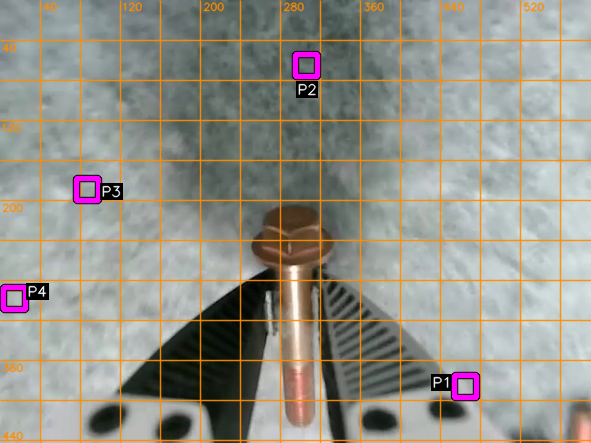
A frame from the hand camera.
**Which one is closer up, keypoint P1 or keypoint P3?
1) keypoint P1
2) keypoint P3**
2) keypoint P3

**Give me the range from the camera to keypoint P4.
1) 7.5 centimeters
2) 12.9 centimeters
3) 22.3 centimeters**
2) 12.9 centimeters

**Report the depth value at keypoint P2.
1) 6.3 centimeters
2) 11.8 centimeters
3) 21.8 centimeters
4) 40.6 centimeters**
2) 11.8 centimeters

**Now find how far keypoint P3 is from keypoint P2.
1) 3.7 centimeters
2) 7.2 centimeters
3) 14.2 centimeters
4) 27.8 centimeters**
2) 7.2 centimeters

